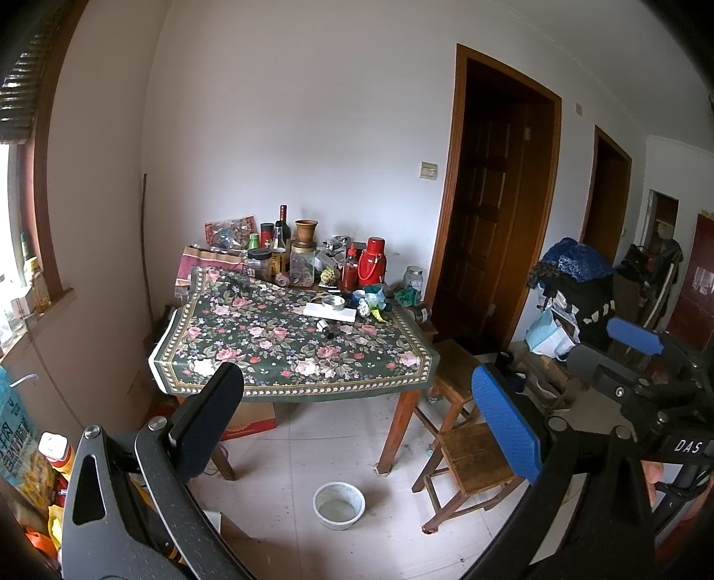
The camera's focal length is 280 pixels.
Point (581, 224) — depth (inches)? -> About 62.2 inches
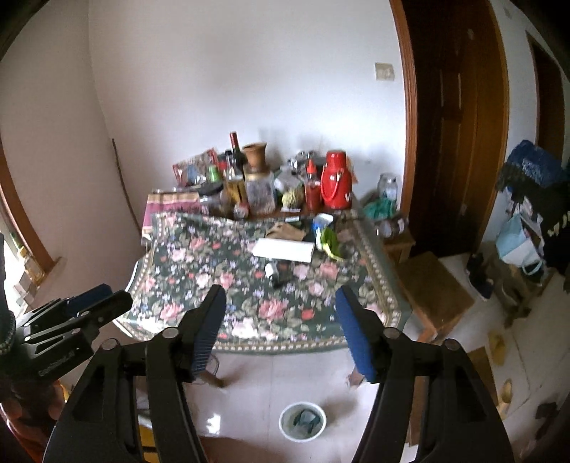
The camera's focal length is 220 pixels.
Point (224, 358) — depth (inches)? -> About 41.7 inches
